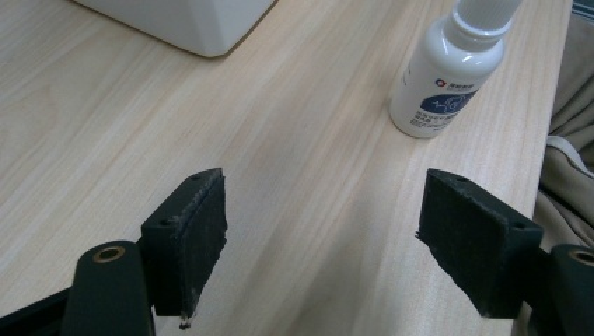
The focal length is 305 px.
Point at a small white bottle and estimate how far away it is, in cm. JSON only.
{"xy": [448, 77], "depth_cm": 11.4}
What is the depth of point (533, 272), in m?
0.062
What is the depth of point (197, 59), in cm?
17.6
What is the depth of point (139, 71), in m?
0.172
